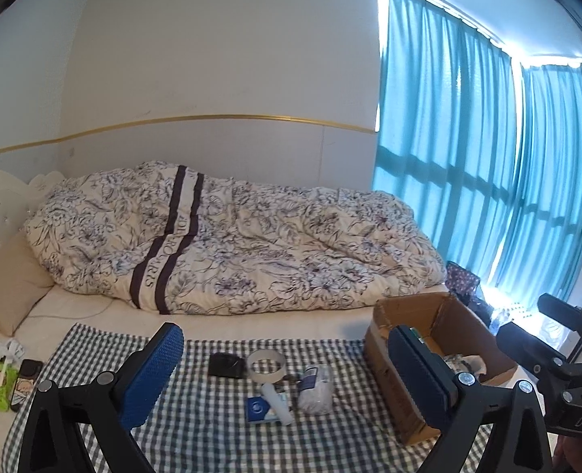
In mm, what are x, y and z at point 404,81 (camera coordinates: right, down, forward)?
(728, -1014, 1262)

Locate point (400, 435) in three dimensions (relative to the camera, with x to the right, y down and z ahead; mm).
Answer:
(204, 354, 313)

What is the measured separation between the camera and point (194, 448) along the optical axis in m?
0.27

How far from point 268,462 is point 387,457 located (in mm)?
204

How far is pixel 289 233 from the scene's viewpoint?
93.5 centimetres

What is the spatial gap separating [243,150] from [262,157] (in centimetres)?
11.0

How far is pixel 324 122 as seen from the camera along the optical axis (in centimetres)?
127.9

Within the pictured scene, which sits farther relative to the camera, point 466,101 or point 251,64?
point 466,101

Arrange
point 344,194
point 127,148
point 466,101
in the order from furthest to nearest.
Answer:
point 466,101, point 127,148, point 344,194

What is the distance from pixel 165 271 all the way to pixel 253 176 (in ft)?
2.62

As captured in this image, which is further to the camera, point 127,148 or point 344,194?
point 127,148

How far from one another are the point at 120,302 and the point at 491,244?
2691 millimetres

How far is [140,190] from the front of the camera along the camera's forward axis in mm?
828

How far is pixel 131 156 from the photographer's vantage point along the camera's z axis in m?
1.17

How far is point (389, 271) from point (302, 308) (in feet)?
1.00

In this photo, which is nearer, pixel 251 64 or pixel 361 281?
pixel 361 281

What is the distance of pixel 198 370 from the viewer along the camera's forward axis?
447mm

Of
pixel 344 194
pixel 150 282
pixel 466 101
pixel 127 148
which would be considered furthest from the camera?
pixel 466 101

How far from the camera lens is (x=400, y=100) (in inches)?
51.88

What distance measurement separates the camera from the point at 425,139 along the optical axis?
142.3 cm

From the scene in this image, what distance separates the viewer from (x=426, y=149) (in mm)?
1446

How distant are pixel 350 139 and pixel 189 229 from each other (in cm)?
99.7

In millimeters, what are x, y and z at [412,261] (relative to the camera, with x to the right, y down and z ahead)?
(395, 77, 743)
